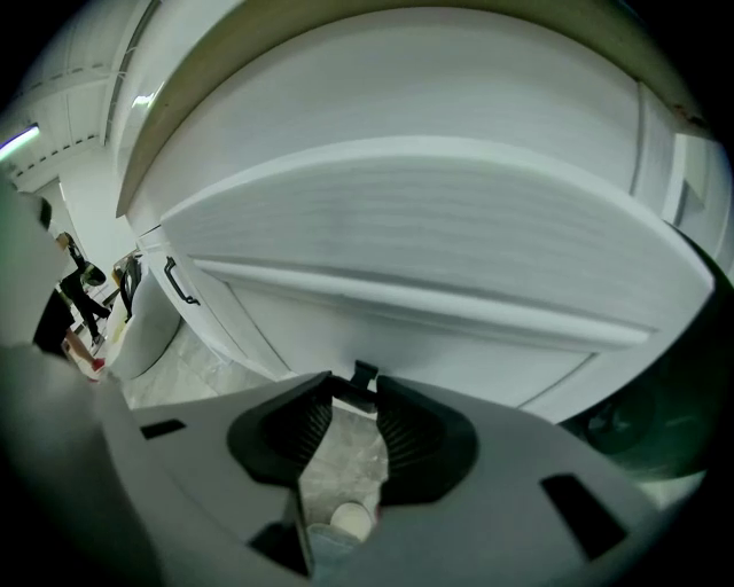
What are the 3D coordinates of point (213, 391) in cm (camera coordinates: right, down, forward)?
(-66.9, 44.6, 58.0)

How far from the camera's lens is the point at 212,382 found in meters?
0.61

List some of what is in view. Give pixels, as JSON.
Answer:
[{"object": "drawer", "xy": [483, 362]}]

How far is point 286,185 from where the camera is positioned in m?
0.09

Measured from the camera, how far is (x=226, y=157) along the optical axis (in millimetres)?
90

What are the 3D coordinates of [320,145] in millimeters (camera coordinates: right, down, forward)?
(-21, -77, 73)

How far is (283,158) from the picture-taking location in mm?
79

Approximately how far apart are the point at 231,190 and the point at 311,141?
7.6 cm

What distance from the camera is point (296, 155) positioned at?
76 millimetres

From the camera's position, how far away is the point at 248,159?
89mm

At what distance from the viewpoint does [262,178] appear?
87 mm

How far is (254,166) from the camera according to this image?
89 millimetres
